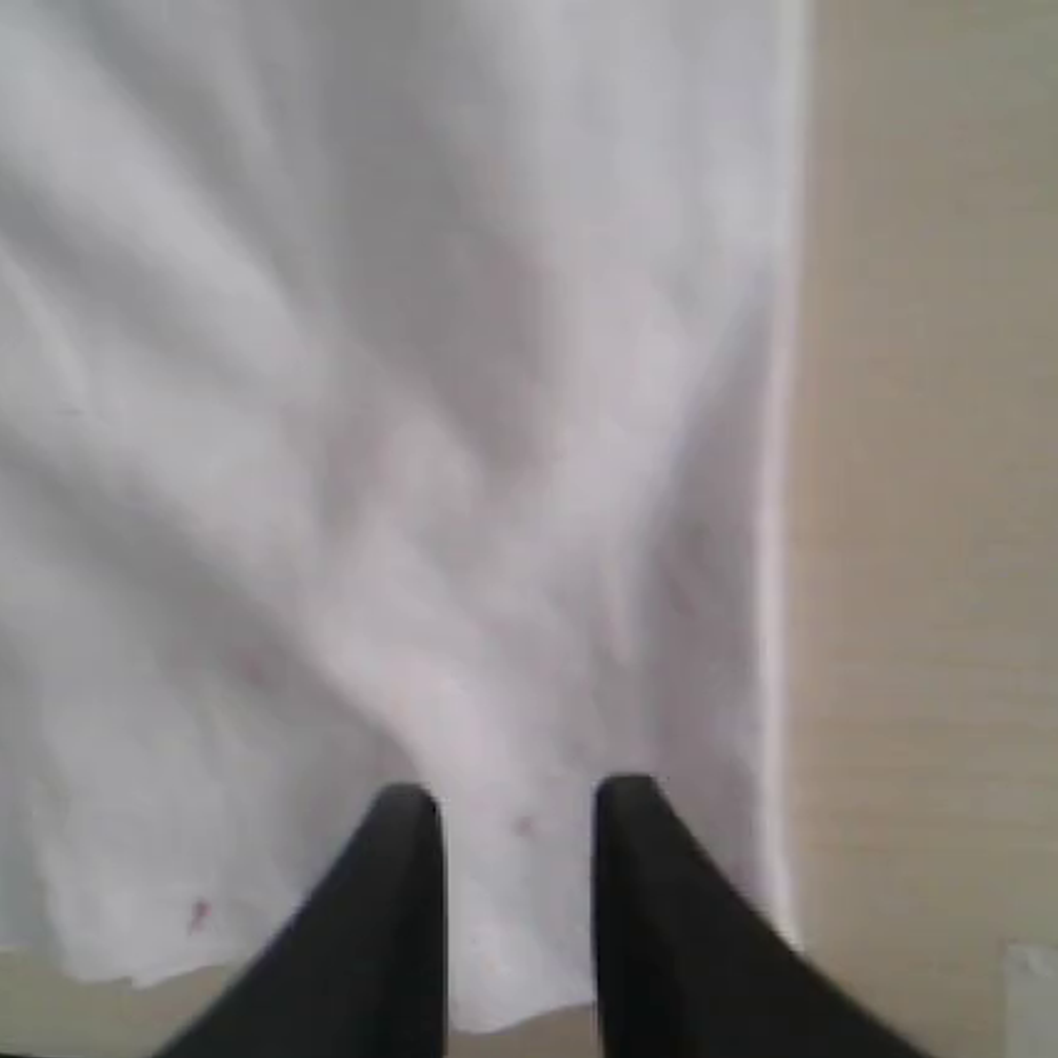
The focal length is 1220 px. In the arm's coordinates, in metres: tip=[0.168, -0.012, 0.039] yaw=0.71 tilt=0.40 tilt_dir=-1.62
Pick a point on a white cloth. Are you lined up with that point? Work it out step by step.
White cloth: at (247, 399)
Where the gripper would land: (602, 586)
Offset right in the picture ≈ -0.047 m
Offset up in the picture ≈ 0.019 m
Picture right, in the arm's axes = (cos(yaw), sin(yaw)) = (cos(0.71), sin(0.71)) = (0.758, 0.652)
Picture up, in the arm's axes = (-sin(yaw), cos(yaw)) = (-0.652, 0.758)
Move = offset right × picture right + offset up × picture up = -0.047 × (0.758, 0.652) + 0.019 × (-0.652, 0.758) = (-0.048, -0.016) m
Goal = tip + move = (0.168, -0.012) + (-0.048, -0.016) = (0.120, -0.028) m
Distance to move = √((-0.048)² + (-0.016)²) = 0.051 m
Lined up (within 0.02 m)? 0.051 ≥ 0.02, so no
